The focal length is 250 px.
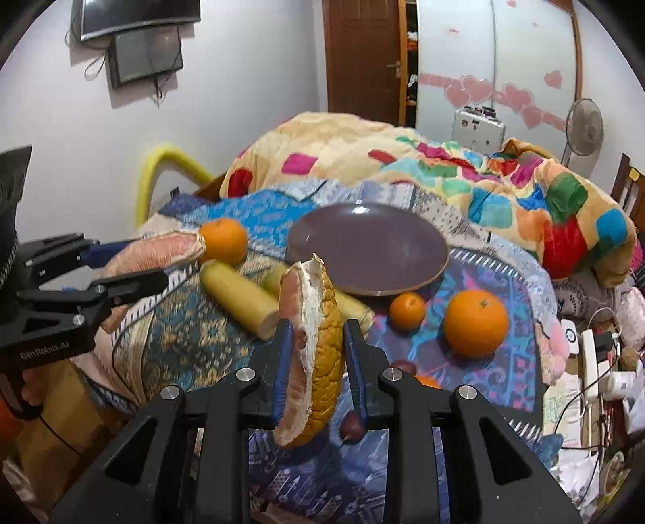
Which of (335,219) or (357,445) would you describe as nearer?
(357,445)

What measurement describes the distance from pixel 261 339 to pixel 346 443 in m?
0.11

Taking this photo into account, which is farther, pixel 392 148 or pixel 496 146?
pixel 496 146

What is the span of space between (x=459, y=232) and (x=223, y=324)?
1.277 feet

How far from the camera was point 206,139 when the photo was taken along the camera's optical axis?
50.28 inches

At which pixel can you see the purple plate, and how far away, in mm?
(371, 246), 301 mm

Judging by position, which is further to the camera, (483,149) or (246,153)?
(483,149)

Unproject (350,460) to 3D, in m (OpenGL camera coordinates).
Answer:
(0.024, -0.130, -0.129)

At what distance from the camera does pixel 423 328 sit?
21.3 centimetres

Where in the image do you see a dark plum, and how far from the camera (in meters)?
(352, 427), 0.139 meters

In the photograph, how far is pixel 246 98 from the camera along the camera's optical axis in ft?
4.72

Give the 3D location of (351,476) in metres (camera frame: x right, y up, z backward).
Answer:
(0.024, -0.137, -0.119)

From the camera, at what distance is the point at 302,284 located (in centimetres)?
11.9

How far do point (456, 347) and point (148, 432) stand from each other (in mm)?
217

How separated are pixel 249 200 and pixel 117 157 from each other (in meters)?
0.98

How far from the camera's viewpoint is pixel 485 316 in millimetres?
166

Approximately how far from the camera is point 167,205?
2.039ft

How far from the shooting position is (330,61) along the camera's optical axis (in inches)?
78.22

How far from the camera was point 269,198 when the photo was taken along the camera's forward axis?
51.2 cm
